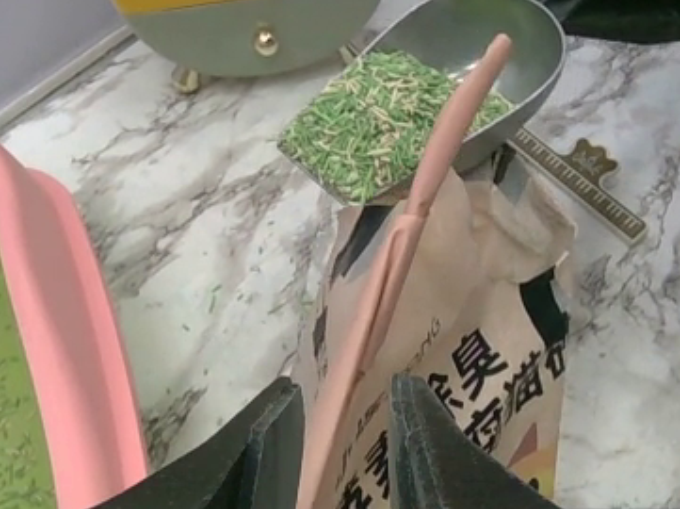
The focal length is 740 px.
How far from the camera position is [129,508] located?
82 millimetres

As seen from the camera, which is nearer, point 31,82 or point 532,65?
point 532,65

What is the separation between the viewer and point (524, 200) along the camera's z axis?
1.037ft

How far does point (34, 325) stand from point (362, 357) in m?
0.245

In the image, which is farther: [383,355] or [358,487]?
[358,487]

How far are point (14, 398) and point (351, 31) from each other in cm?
39.9

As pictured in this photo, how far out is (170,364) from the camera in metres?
0.511

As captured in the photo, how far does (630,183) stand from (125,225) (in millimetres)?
404

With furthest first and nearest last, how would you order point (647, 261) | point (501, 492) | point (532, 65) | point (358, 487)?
point (647, 261), point (532, 65), point (358, 487), point (501, 492)

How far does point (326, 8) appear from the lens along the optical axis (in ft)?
2.067

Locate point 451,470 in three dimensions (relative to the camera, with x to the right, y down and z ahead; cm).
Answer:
(1.4, 2.7, 9.1)

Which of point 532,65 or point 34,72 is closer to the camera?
point 532,65

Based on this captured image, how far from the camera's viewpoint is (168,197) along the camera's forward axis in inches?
24.05

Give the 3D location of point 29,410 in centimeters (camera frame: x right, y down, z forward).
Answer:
(-20.4, 10.3, 49.0)

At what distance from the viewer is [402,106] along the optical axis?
31.4 centimetres

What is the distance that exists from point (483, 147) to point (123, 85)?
0.472m

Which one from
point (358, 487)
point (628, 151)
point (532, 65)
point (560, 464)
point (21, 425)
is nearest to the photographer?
point (358, 487)

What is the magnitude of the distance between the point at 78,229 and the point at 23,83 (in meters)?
0.302

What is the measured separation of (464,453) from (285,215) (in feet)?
1.636

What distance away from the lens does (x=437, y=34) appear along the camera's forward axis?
360mm

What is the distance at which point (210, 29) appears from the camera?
626 millimetres

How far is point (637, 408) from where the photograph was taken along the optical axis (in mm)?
463

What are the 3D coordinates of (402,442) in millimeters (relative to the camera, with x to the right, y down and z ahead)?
(9, 27, 104)
